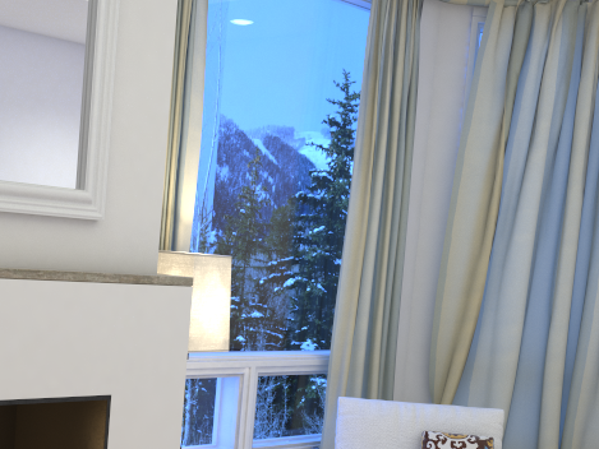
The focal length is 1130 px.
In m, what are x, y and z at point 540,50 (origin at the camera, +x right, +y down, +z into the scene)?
(1.04, -0.74, 5.08)

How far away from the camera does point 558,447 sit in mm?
5048

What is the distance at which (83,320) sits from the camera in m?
3.14

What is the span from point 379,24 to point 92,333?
213 cm

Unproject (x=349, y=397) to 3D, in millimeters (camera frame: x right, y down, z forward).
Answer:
(190, 657, 4278)

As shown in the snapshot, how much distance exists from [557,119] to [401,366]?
1.27 m

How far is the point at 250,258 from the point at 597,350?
5.44ft

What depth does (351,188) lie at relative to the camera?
4669mm

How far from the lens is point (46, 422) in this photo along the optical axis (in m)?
3.41

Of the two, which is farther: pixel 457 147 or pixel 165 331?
pixel 457 147

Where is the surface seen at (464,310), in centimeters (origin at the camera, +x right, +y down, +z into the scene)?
(73, 38, 505)

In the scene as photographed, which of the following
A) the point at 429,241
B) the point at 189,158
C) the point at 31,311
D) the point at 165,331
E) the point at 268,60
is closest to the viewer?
the point at 31,311

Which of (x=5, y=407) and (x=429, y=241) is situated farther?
(x=429, y=241)

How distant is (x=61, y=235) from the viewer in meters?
3.19

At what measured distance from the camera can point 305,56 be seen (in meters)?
4.63

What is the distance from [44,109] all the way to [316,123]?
1758 mm

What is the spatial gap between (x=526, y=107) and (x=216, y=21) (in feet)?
5.10

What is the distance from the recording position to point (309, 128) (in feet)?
15.3

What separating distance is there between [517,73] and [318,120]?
957 millimetres

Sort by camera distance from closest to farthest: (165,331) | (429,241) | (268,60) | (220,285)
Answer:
(165,331) < (220,285) < (268,60) < (429,241)

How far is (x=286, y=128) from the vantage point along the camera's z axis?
4.57m

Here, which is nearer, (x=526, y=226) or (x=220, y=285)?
(x=220, y=285)

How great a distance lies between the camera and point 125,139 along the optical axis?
336 centimetres
